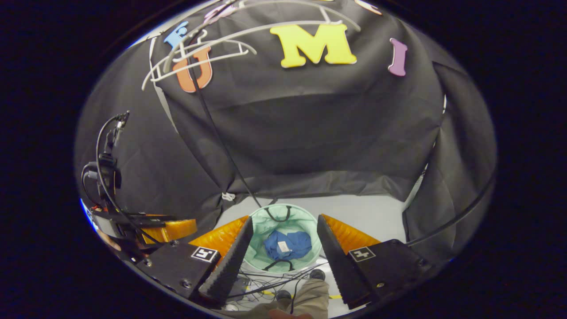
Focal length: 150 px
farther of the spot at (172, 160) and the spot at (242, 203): spot at (242, 203)
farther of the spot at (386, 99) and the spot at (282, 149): spot at (282, 149)
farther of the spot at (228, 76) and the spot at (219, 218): spot at (219, 218)
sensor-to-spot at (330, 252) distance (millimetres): 88
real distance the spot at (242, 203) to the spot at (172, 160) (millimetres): 704
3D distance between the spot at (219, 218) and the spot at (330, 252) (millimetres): 1250
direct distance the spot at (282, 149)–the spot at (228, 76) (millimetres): 540
